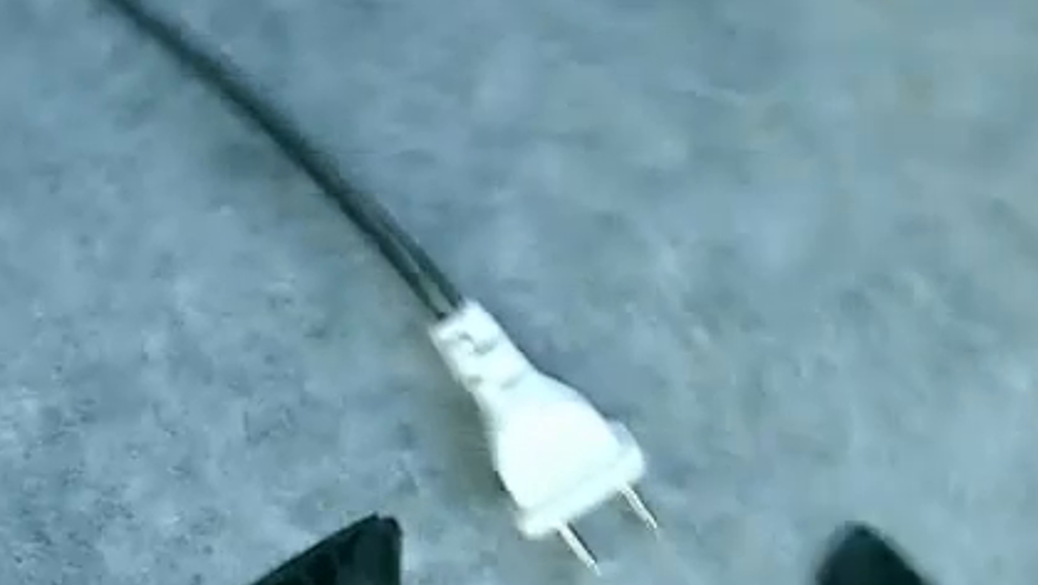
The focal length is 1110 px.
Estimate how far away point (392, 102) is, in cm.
17.3
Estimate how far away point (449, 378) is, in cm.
18.6
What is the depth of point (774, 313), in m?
0.186
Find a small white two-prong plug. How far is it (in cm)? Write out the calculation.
Location: (561, 457)
Opposite edges: (491, 455), (594, 408)
Size in the image = √((594 - 491)² + (455 - 408)²) = 113 px
Real size ≈ 1.8 cm
Distance from the camera = focal length × real size / size in the image = 1110 × 1.8 / 113 = 17.7 cm
